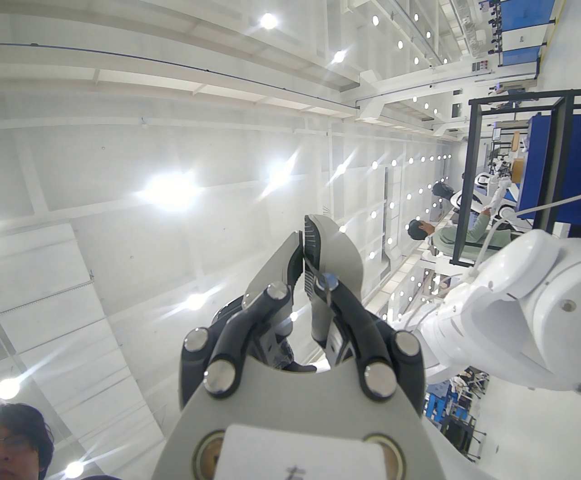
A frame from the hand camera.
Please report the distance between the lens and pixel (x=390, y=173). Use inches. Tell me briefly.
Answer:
Measured from the camera, pixel (x=390, y=173) is 244.2 in away.
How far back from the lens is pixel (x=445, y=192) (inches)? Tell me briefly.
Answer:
Pixel (x=445, y=192) appears at a camera distance of 114.9 in.
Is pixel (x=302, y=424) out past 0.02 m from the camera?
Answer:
yes
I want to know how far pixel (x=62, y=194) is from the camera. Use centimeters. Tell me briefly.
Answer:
The range from the camera to pixel (x=62, y=194) is 211.2 cm.
